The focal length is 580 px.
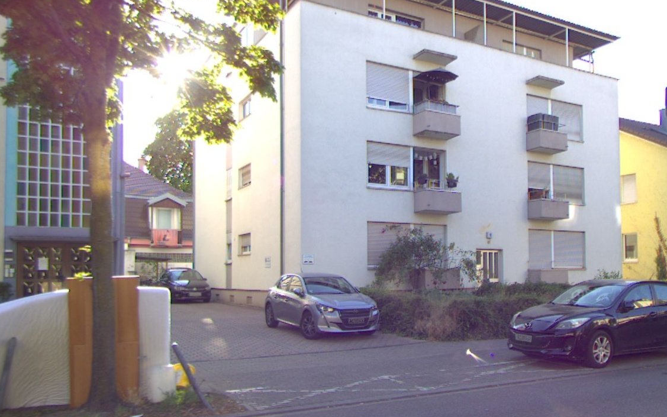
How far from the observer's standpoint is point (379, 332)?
13.7 metres

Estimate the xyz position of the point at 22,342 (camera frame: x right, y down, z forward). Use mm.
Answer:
(-3495, 1460, 6791)

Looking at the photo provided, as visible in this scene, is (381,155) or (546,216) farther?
(546,216)

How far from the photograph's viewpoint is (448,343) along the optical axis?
38.9 ft

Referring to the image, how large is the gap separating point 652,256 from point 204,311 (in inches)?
922

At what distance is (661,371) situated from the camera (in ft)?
27.8

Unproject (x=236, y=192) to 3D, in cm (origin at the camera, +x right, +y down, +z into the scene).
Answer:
(-418, -64, 2589)

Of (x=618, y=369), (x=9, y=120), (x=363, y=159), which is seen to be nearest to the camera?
(x=618, y=369)

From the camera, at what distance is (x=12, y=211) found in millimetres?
15625

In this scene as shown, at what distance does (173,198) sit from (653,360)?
32.7 meters

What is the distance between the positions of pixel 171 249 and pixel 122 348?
108 ft

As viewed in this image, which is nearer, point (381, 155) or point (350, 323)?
point (350, 323)

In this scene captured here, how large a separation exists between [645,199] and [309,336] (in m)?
24.3

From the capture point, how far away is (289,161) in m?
20.5

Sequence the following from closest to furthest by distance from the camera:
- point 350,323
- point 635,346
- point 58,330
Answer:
1. point 58,330
2. point 635,346
3. point 350,323

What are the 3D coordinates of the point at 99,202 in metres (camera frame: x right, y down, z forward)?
(-2.62, -0.05, 6.82)

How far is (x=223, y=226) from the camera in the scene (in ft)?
90.7

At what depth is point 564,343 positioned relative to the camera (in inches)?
370

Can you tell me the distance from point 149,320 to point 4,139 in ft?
35.3

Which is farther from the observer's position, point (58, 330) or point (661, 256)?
point (661, 256)

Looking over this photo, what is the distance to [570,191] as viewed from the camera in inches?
1019

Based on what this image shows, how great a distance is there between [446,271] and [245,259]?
8.42 meters

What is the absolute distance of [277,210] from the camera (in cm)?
2141
